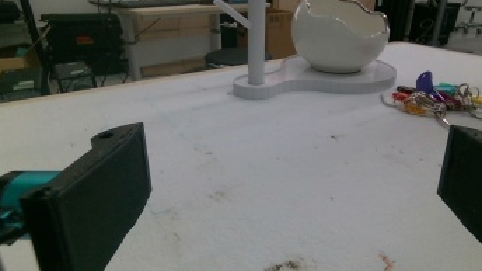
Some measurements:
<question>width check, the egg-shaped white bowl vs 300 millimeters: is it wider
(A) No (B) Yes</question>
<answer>A</answer>
